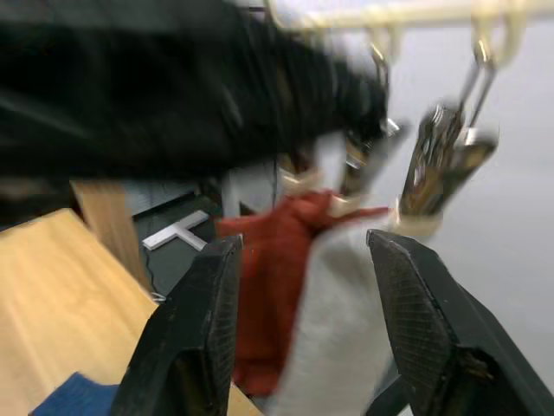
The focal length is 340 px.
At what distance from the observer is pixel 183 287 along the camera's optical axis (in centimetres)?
7.3

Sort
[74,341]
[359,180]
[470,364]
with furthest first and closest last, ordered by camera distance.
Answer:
[74,341] > [359,180] > [470,364]

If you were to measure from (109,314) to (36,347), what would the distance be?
0.197 feet

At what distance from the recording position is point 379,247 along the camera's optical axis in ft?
0.319

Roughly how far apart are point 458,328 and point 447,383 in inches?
0.40

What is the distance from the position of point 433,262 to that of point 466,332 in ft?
0.059

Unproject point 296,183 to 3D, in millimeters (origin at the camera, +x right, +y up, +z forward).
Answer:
(11, 13, 195)

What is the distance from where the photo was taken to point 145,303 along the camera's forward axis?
31.7 cm

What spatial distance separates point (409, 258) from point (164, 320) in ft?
0.182

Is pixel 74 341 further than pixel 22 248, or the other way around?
pixel 22 248

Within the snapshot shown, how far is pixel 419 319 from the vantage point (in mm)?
70

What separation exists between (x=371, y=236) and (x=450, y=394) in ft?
0.165

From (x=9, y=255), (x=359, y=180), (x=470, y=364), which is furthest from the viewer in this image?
(x=9, y=255)

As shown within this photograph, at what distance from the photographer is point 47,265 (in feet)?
1.208

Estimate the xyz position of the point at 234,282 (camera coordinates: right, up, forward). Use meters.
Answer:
(-0.011, -0.019, 0.086)

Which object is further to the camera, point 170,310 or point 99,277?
point 99,277

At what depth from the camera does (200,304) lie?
0.068 metres

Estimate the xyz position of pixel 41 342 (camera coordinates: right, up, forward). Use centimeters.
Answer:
(-20.4, -11.8, 28.9)

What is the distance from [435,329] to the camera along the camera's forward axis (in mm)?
64

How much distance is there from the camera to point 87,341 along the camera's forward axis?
288 millimetres

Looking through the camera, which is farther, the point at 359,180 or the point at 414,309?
the point at 359,180

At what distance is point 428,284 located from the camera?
70 mm
